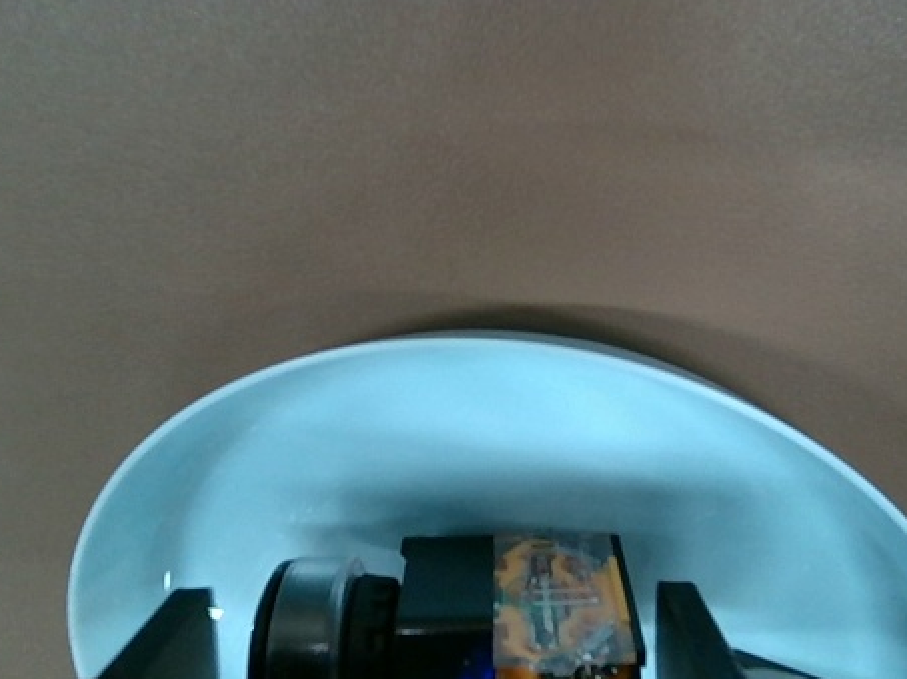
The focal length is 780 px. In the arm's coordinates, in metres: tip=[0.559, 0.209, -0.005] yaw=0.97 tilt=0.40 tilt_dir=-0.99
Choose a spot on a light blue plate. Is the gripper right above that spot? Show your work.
Light blue plate: pixel (244, 462)
Where the gripper would land: (439, 602)
Error right in the image ≈ -0.038 m
Error up in the image ≈ 0.032 m
Image right, in the arm's axes = (cos(yaw), sin(yaw)) = (cos(0.97), sin(0.97)) = (0.565, 0.825)
Image up, in the arm's axes = (-sin(yaw), cos(yaw)) = (-0.825, 0.565)
Move = error right × image right + error up × image up = -0.038 × (0.565, 0.825) + 0.032 × (-0.825, 0.565) = (-0.048, -0.013) m
Goal = tip + move = (0.559, 0.209) + (-0.048, -0.013) = (0.511, 0.196) m
Length of the move = √((-0.048)² + (-0.013)²) = 0.050 m
Lined up (within 0.02 m)? 0.050 ≥ 0.02, so no
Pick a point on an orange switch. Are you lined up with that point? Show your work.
Orange switch: pixel (522, 642)
Where the gripper would land: (439, 602)
Error right in the image ≈ 0.021 m
Error up in the image ≈ 0.021 m, ignoring height (the point only appears below the landing spot because of the viewpoint)
Image right, in the arm's axes = (cos(yaw), sin(yaw)) = (cos(0.97), sin(0.97)) = (0.565, 0.825)
Image up, in the arm's axes = (-sin(yaw), cos(yaw)) = (-0.825, 0.565)
Move = error right × image right + error up × image up = 0.021 × (0.565, 0.825) + 0.021 × (-0.825, 0.565) = (-0.005, 0.029) m
Goal = tip + move = (0.559, 0.209) + (-0.005, 0.029) = (0.554, 0.238) m
Length of the move = √((-0.005)² + 0.029²) = 0.029 m
Lined up (within 0.02 m)? 0.029 ≥ 0.02, so no
